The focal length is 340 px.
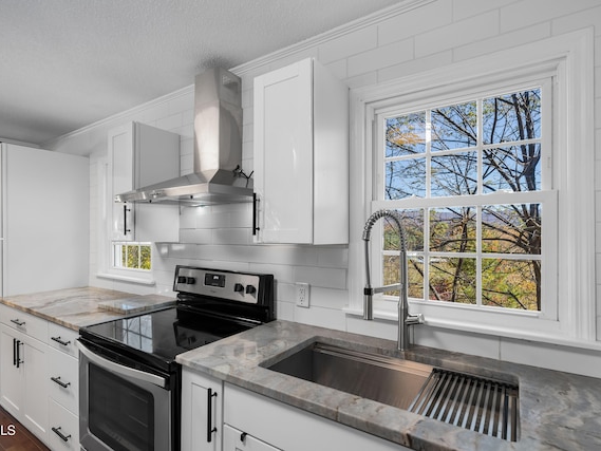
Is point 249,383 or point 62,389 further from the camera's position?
point 62,389

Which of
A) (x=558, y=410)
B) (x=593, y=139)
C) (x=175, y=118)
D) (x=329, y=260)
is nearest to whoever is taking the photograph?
(x=558, y=410)

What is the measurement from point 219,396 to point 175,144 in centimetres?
189

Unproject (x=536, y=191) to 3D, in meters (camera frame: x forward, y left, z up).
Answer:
(1.34, -0.92, 0.13)

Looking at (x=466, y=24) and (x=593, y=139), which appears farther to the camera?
(x=466, y=24)

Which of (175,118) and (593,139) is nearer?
(593,139)

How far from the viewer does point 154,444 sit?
1.43m

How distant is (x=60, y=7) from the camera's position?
1573mm

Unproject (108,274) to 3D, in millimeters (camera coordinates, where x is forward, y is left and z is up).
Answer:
(3189, 1805, -455)

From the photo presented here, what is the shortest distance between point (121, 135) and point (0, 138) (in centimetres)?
231

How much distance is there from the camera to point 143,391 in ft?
4.87

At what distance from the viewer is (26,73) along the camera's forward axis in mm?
2224

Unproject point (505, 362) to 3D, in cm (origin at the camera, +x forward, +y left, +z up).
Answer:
(132, -79, -53)

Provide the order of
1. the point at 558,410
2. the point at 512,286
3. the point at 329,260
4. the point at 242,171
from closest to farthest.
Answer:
1. the point at 558,410
2. the point at 512,286
3. the point at 329,260
4. the point at 242,171

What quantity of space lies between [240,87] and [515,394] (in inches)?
83.0

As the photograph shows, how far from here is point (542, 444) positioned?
824 millimetres

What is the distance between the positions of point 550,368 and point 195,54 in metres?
2.30

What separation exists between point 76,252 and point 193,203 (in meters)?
1.82

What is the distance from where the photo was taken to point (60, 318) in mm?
2041

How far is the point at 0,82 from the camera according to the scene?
2.35 m

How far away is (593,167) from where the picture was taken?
120cm

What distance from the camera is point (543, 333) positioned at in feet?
4.20

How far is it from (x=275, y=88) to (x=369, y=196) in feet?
2.26
